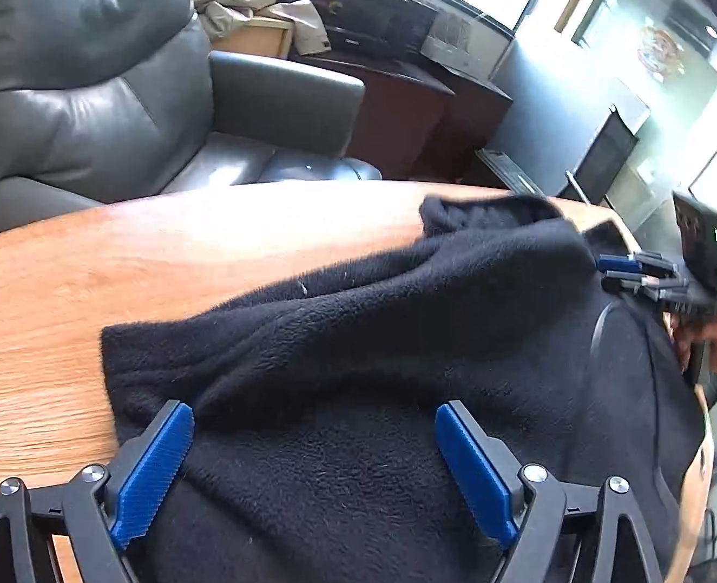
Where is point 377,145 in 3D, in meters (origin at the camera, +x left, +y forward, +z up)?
(-0.085, 1.192, 0.558)

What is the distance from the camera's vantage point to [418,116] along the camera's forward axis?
114.7 centimetres

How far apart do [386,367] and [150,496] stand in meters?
0.09

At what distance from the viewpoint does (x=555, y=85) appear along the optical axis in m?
1.34

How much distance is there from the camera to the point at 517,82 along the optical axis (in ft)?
5.05

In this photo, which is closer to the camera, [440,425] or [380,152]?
[440,425]

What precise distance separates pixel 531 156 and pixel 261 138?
156.7 cm

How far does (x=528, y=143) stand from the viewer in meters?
1.59

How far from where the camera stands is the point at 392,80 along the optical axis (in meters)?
0.97

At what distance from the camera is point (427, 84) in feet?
3.40

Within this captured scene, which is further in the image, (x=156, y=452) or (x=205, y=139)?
(x=205, y=139)

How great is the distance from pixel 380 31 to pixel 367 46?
3.09 inches

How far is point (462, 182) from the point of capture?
1630 mm

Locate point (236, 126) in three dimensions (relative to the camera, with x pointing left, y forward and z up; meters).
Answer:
(0.264, 0.649, 0.377)

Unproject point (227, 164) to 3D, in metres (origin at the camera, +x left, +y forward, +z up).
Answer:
(0.264, 0.615, 0.268)

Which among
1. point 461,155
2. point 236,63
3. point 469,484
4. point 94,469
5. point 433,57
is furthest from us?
point 461,155

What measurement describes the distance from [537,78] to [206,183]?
1893 mm

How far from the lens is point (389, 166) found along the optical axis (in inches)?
51.65

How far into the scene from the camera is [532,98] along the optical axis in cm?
148.9

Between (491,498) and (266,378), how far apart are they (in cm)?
8.0

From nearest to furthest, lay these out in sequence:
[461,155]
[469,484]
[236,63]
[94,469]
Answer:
[94,469] < [469,484] < [236,63] < [461,155]

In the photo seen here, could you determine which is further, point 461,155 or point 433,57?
point 461,155

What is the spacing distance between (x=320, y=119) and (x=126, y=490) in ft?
2.37
